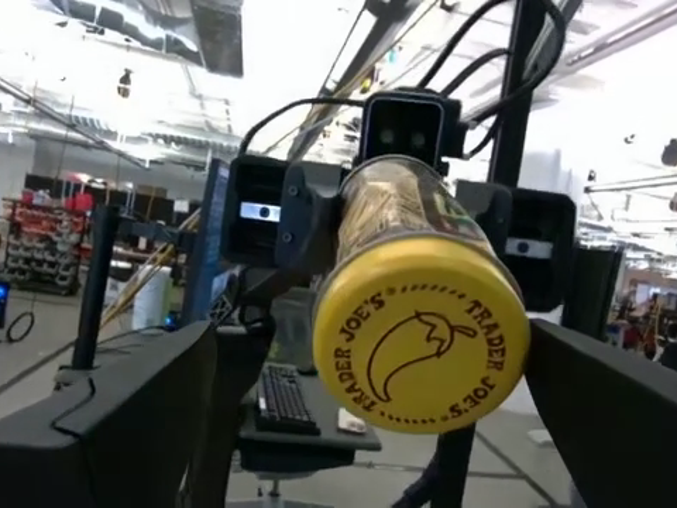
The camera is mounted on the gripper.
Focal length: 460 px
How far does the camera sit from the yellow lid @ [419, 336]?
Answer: The depth is 0.099 m.
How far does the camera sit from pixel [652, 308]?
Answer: The depth is 4.793 m.
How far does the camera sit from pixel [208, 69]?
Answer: The depth is 4.315 m.
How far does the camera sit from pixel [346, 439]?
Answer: The depth is 1.136 m.
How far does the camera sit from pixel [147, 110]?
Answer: The depth is 5.069 m.
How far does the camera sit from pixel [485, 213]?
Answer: The depth is 0.222 m.
